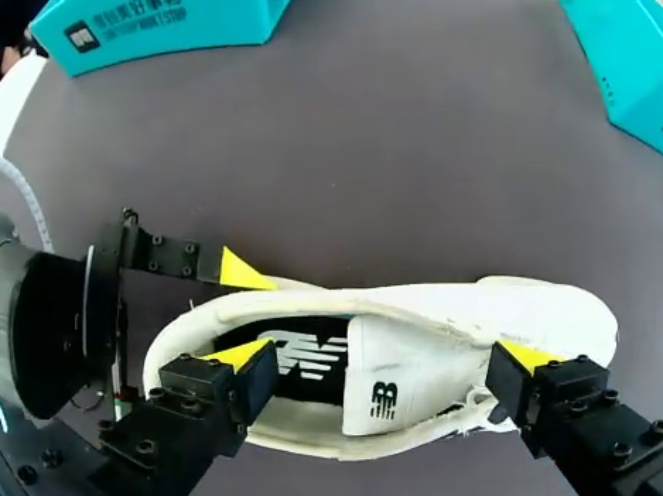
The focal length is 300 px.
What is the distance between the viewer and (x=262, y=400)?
0.10m

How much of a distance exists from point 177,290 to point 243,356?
0.14 meters

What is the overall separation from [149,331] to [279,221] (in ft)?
0.48

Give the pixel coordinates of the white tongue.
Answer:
(393, 383)

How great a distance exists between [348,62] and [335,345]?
0.24m

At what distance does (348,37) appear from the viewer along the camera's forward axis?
244mm

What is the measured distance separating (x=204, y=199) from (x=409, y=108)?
0.19 metres

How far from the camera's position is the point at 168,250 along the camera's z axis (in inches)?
5.80

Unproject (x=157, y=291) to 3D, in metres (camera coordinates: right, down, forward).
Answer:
(-0.143, 0.036, 0.212)

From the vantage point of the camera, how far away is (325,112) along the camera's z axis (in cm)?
22.9

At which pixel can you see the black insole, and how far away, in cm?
(300, 353), 16.1 cm

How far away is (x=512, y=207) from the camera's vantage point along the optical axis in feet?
0.69

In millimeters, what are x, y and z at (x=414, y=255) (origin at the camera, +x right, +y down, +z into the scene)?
(59, 5, 207)

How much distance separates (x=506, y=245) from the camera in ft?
0.67

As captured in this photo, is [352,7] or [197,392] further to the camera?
[352,7]

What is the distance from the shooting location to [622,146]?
0.21 m

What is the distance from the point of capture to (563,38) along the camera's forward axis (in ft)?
0.80

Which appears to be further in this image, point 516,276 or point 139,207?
point 139,207
